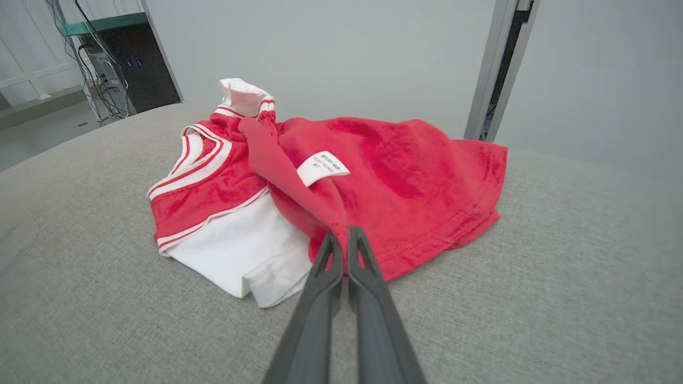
the point at (136, 196)/the point at (406, 87) farther from lens: The point at (406, 87)
the point at (426, 92)/the point at (306, 205) farther from lens: The point at (426, 92)
the point at (608, 193)/the point at (453, 130) farther from lens: The point at (453, 130)
the point at (136, 196)–the point at (406, 87) distance: 55.0 centimetres
the point at (596, 201) distance to camera: 22.4 centimetres
Euclidean the point at (608, 193)–the point at (426, 92): 42.2 centimetres
